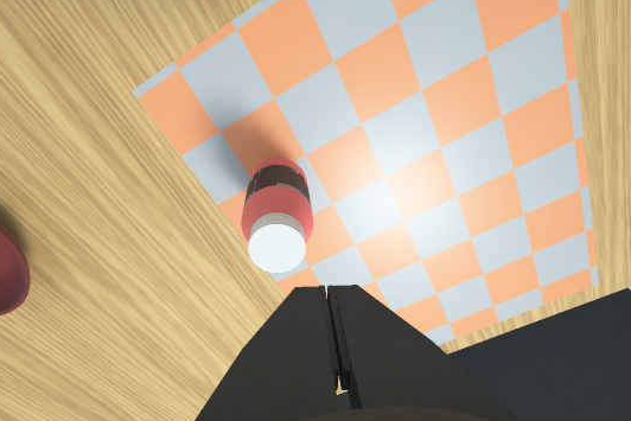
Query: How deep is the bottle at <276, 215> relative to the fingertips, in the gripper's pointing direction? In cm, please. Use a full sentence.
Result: Along where the gripper points, the separation between its tips and the bottle at <276, 215> is 9.4cm.
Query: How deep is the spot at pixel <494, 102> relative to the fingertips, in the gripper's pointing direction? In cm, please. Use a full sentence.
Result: Along where the gripper points, the separation between its tips and the spot at pixel <494, 102> is 17.1cm.
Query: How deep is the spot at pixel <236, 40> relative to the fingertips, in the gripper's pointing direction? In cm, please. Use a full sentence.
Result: Along where the gripper points, the separation between its tips and the spot at pixel <236, 40> is 17.2cm.
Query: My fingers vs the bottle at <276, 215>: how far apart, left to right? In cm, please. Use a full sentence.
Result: Laterally, the bottle at <276, 215> lies away from the gripper tips by 1.4cm to the left.
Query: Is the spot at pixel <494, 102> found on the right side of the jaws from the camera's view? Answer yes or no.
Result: Yes
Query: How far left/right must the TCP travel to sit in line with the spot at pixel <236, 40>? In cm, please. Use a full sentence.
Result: With respect to the gripper tips, the lateral displacement of the spot at pixel <236, 40> is 3.6cm to the left.
